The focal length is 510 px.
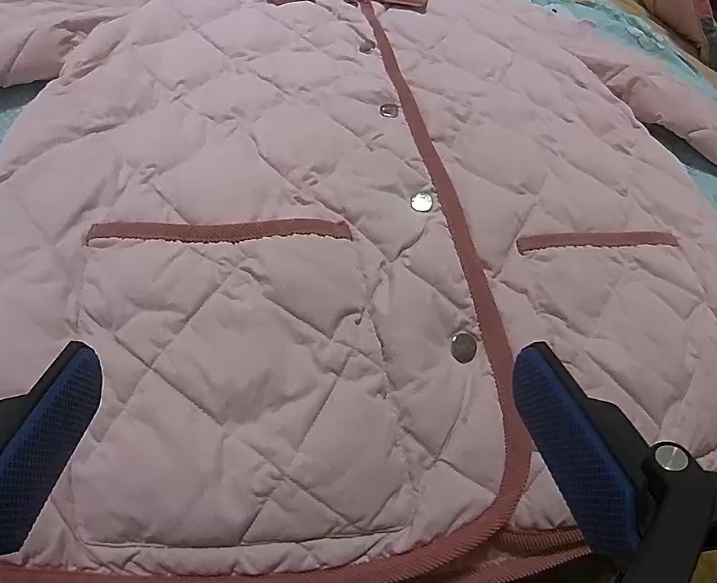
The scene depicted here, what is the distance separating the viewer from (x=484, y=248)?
0.296 m

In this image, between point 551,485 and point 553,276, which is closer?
point 551,485

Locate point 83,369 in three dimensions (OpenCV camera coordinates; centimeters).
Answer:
(-5.8, 1.9, 9.7)

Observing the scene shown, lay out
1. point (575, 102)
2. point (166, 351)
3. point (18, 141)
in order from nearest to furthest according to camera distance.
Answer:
point (166, 351) < point (18, 141) < point (575, 102)

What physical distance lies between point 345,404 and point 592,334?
0.479 feet

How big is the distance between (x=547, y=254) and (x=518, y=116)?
6.06 inches

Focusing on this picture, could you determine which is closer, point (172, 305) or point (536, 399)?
point (536, 399)

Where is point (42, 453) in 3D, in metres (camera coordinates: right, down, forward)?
(-0.057, 0.033, 0.077)

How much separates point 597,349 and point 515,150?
0.171m

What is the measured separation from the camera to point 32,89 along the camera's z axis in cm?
33.8

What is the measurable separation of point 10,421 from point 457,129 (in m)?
0.355

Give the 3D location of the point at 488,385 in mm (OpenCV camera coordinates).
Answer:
(66, 49, 249)

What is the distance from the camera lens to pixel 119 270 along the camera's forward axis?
0.768 feet

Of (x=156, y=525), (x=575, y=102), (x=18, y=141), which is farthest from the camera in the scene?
(x=575, y=102)

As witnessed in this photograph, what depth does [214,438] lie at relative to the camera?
20.7 cm

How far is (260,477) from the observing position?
204 mm

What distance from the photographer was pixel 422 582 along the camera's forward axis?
214 millimetres

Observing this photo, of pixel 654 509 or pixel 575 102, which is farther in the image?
pixel 575 102

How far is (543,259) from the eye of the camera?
29.3 centimetres

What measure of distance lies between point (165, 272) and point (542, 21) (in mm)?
521

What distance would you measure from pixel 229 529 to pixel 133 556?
0.148 feet

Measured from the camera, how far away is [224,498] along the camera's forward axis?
0.197 meters

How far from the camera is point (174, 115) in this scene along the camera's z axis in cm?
32.1
